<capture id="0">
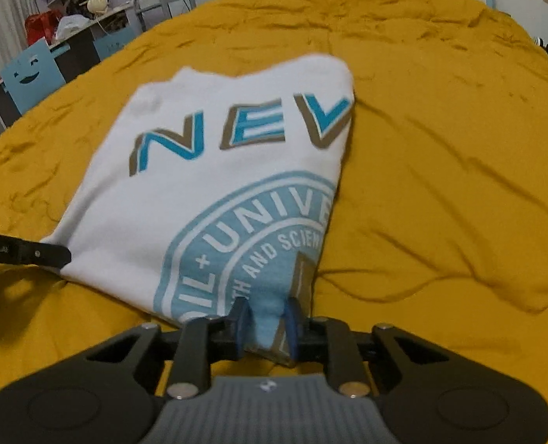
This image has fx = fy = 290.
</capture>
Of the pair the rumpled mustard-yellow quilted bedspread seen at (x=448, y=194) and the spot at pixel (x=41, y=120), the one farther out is the spot at pixel (x=41, y=120).
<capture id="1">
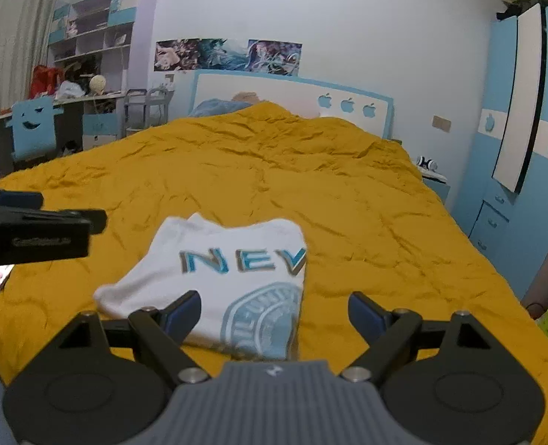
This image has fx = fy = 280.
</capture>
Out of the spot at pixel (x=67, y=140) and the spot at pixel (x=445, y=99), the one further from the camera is the spot at pixel (x=67, y=140).
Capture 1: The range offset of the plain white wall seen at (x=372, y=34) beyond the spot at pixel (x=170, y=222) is 1.16 m.
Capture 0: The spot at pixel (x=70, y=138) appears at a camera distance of 0.34 m.
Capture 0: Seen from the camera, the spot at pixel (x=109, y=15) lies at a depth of 1.23 m.
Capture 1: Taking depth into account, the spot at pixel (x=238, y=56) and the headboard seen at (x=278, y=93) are 0.46 m apart.
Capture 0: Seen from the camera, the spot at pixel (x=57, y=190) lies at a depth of 0.25 m.
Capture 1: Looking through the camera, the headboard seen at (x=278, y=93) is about 1.91 m away.
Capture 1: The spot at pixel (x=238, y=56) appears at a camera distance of 1.87 m.
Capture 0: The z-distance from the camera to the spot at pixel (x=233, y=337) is 0.09 m.
